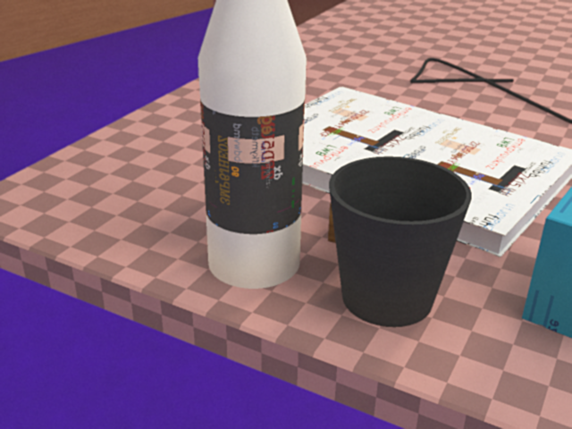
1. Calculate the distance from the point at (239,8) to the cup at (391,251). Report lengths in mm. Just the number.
149
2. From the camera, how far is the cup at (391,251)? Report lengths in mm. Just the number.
367
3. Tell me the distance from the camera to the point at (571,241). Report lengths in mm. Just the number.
373
